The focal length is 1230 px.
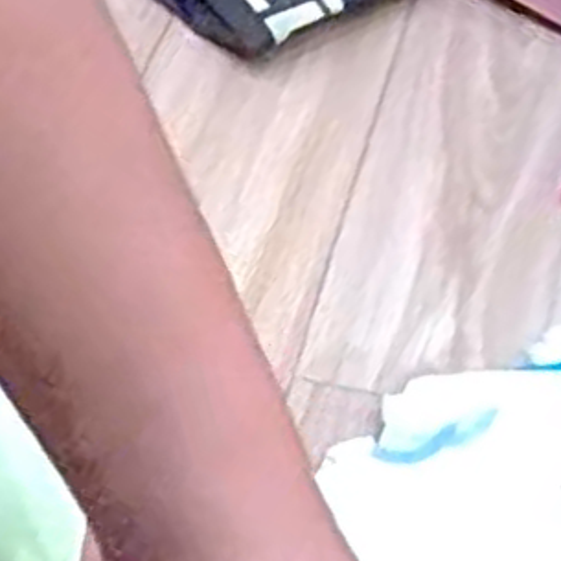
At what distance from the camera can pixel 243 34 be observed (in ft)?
2.11

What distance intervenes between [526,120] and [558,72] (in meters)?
0.04

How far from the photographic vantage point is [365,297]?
57.8 centimetres

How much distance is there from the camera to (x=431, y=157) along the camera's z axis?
620 mm

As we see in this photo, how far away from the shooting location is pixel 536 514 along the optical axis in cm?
45.7

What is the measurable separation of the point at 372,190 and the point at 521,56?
11.9cm

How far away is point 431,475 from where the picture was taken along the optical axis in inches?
18.44

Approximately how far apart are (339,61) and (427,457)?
0.26m

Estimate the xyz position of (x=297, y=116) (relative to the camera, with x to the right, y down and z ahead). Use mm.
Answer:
(9, -84, 631)

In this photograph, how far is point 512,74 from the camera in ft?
2.12

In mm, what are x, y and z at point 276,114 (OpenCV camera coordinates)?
(-2, -85, 631)

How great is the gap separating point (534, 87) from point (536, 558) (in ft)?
0.94

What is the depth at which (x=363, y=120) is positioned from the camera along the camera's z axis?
0.63m

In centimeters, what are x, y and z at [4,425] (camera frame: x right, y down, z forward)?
(-9.7, 5.2, 44.9)

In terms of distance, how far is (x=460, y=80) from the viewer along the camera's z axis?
2.098ft

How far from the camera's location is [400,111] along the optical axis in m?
0.63
